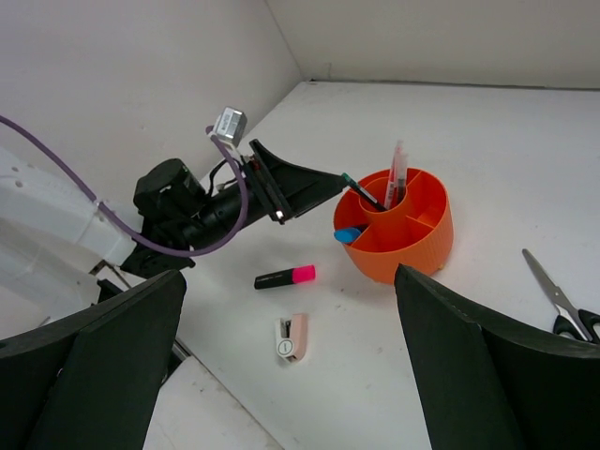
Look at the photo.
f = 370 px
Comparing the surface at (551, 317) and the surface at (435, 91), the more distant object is the surface at (435, 91).
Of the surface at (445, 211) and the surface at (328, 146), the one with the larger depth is the surface at (328, 146).
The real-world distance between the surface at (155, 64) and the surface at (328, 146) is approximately 16.7 in.
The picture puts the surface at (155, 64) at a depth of 31.9 in.
